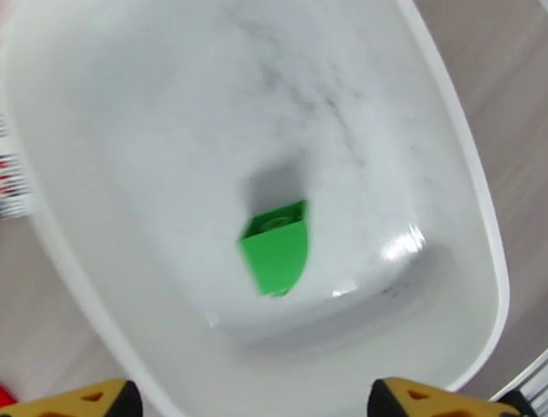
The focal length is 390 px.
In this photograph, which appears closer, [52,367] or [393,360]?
[393,360]

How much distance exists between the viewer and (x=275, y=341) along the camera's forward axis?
214 mm

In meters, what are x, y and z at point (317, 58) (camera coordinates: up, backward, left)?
(0.070, -0.172, -0.021)

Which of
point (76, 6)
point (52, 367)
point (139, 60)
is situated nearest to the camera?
point (76, 6)

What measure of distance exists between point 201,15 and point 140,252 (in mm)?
122

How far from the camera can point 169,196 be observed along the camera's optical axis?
19.5 centimetres

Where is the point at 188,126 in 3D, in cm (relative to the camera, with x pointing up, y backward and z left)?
(4.0, -18.5, 4.2)

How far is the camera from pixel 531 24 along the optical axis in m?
0.15

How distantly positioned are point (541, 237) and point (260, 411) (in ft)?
0.61

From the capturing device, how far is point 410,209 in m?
0.19

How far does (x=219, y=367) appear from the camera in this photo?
19.7cm

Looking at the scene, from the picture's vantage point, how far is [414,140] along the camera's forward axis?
16.9cm

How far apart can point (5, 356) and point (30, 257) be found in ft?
0.41

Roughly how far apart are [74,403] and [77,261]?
8.4 cm

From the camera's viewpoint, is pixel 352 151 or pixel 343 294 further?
pixel 343 294

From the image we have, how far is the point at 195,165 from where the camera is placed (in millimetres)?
190

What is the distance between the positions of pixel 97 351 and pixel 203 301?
0.10 metres

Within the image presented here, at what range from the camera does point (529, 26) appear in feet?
0.51

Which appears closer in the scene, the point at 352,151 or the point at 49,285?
the point at 352,151

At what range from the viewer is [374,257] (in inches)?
7.70

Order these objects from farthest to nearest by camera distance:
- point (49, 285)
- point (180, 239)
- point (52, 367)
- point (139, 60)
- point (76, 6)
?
point (52, 367), point (49, 285), point (180, 239), point (139, 60), point (76, 6)

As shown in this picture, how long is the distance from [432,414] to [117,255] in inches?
5.86

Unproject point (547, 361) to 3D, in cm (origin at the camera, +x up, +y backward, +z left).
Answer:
(-10.8, -20.2, -19.7)
